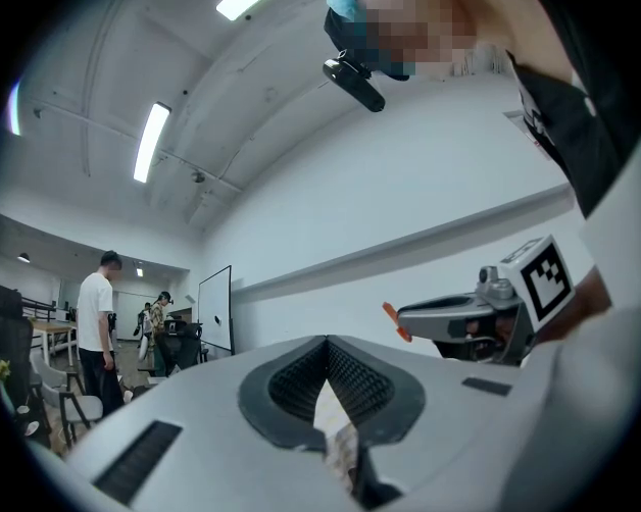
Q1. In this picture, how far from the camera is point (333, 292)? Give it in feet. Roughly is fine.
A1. 4 feet.

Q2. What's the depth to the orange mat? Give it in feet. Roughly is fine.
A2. I can't tell, because I don't see any orange mat.

